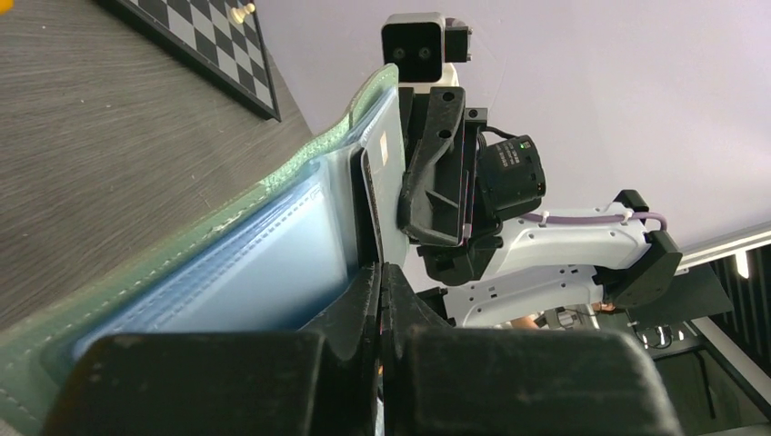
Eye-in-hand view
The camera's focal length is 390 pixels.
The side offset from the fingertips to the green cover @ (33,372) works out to 51 mm left.
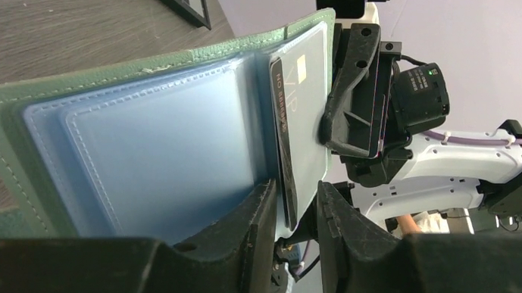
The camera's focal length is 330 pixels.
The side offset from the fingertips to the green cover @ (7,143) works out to 64 mm left.
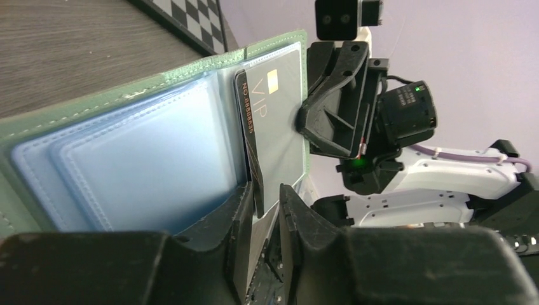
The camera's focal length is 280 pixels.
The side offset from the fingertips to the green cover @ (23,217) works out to 62 mm left.
